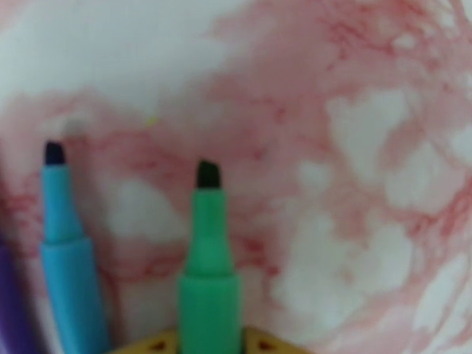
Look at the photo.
Prompt: What left/right and up/down correction puts the uncapped green pen near <208, 272> dead ahead of the jaws? Roughly is fine. Say it as you would aloud.
Response: left: zero centimetres / up: four centimetres

Prompt: At what distance from the camera does the uncapped green pen near <208, 272> appear? Roughly is fine. Say it as you would aloud.
Response: seven centimetres

